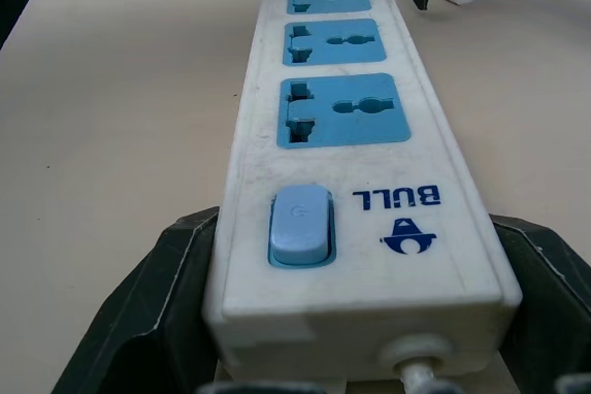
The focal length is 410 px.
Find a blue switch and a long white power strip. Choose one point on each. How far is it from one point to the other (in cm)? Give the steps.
Blue switch: pixel (302, 211), depth ≈ 7.4 cm
Long white power strip: pixel (359, 261), depth ≈ 7.0 cm
Difference in the image plane ≈ 1.3 cm
Depth difference = 7.4 - 7.0 = 0.4 cm
Total distance = √(difference in the image plane² + depth difference²) = √(1.3² + 0.4²) = 1.4 cm
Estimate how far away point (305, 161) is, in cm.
8.8
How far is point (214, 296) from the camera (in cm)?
6.6
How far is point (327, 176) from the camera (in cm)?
8.4
